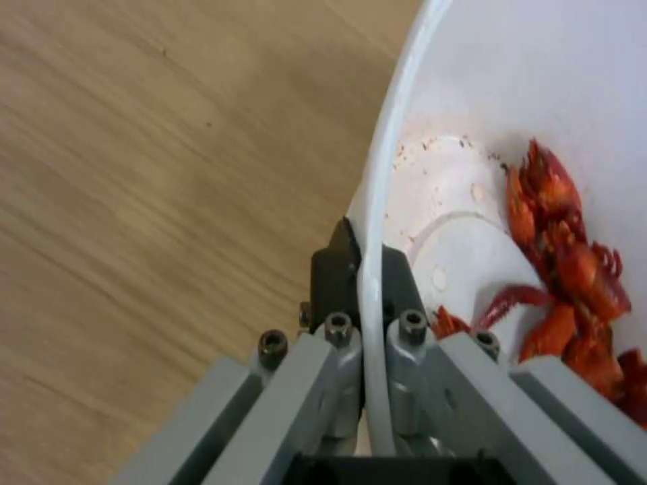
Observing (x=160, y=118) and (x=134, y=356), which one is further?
(x=160, y=118)

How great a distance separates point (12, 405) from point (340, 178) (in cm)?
17.6

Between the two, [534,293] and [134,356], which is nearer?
[134,356]

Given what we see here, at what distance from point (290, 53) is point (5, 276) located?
0.182 metres

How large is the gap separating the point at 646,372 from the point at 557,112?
118mm

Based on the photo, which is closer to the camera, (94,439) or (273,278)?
(94,439)

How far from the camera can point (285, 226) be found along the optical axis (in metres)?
0.188

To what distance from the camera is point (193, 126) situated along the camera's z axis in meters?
0.188

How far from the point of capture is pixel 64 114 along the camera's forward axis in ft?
0.547

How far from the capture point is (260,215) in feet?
0.608

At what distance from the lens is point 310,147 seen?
0.687 ft

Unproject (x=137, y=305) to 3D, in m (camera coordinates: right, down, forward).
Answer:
(-0.088, 0.022, 0.153)

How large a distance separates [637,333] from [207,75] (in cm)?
27.6

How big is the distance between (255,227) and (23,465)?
0.395ft

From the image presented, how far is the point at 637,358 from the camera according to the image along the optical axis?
178mm

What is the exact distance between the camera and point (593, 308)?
18.9 centimetres

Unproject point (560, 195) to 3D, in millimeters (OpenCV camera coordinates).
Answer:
(149, -22, 203)

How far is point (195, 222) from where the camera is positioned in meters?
0.173

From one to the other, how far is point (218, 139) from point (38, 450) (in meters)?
0.134

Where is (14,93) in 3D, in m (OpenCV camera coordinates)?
(-0.155, -0.056, 0.162)

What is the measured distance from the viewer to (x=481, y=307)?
0.644 ft
